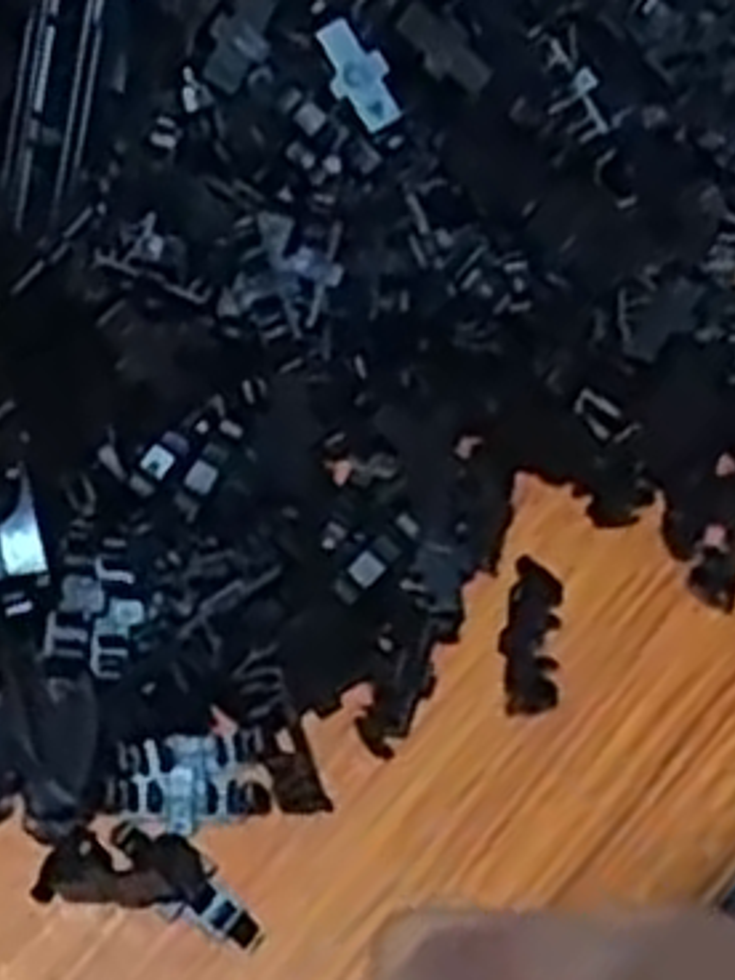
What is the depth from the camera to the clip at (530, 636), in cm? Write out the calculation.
Edges: (531, 556), (525, 716)
Real size parallel to the image plane ≈ 3.5 cm
Size in pixels = √((531 - 525)² + (716 - 556)²) = 160 px
Focal length ≈ 1700 px
Distance = focal length · real size / size in pixels = 1700 · 3.5 / 160 = 37.2 cm
